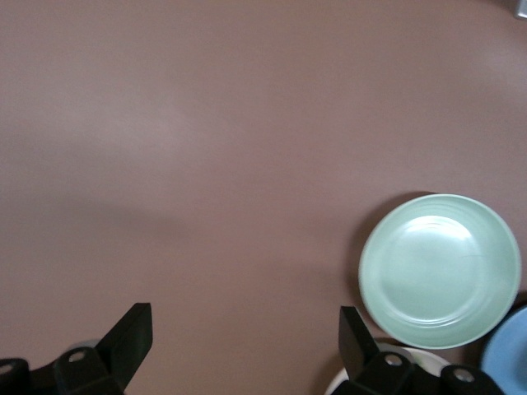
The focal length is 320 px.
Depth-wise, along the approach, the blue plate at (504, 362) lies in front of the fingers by 23.6 cm.
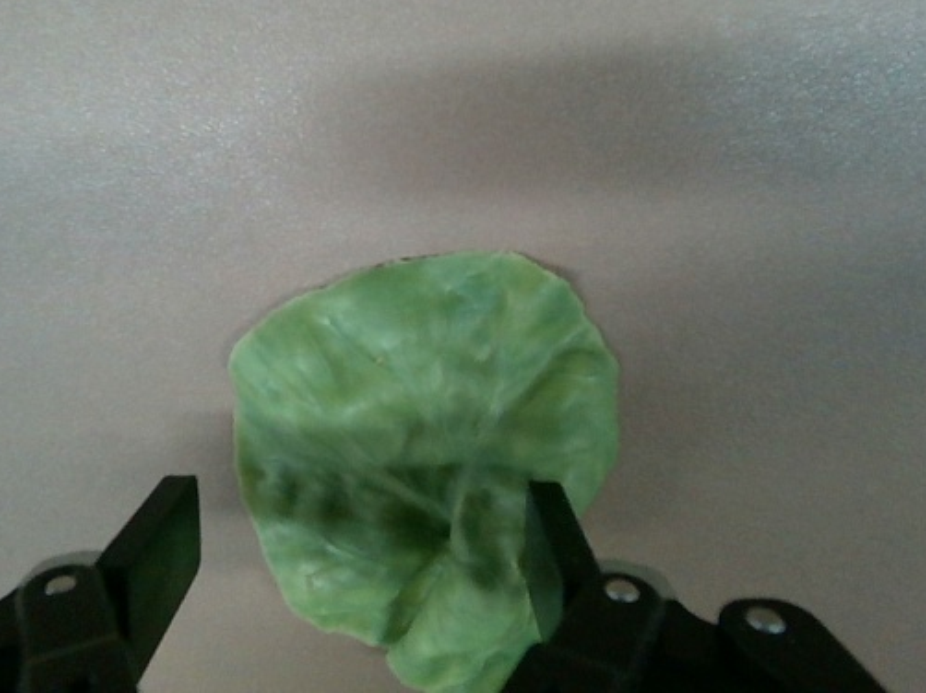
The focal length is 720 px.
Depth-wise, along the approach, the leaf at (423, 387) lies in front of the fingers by 0.5 cm.
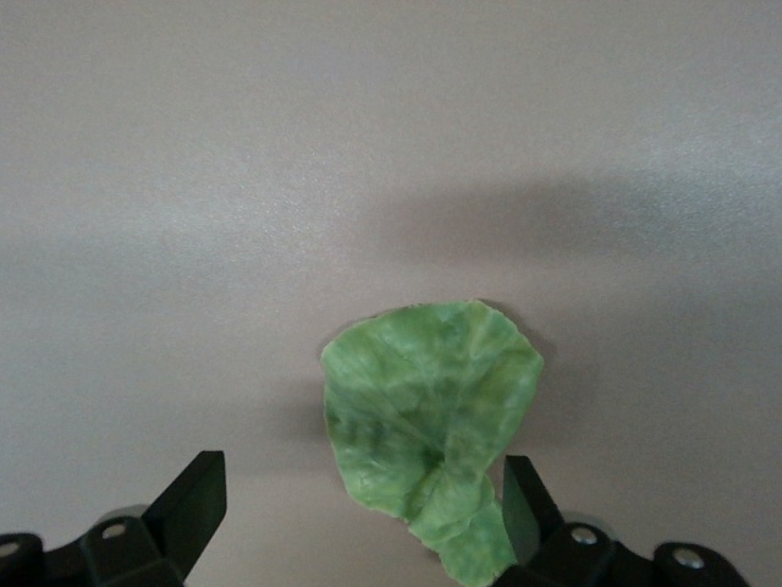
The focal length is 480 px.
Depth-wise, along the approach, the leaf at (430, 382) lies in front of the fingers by 4.2 cm.
